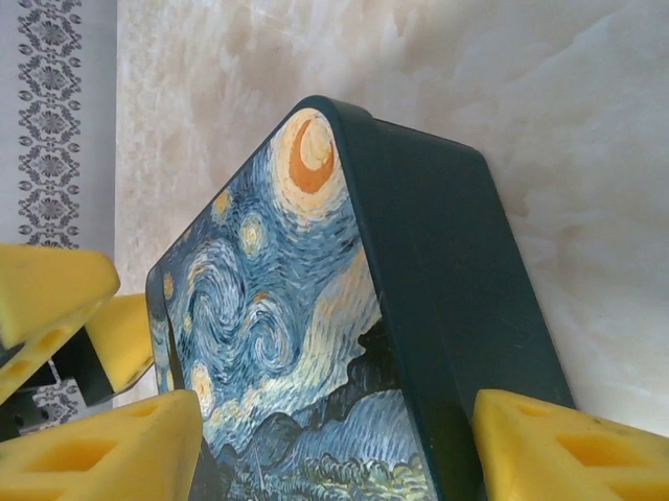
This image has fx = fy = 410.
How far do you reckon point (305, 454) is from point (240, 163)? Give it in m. 0.23 m
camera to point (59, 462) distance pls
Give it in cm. 7 cm
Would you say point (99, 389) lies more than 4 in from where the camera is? yes
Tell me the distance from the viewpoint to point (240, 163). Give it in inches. 12 in
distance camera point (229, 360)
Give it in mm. 147 mm
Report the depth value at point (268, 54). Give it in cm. 27 cm
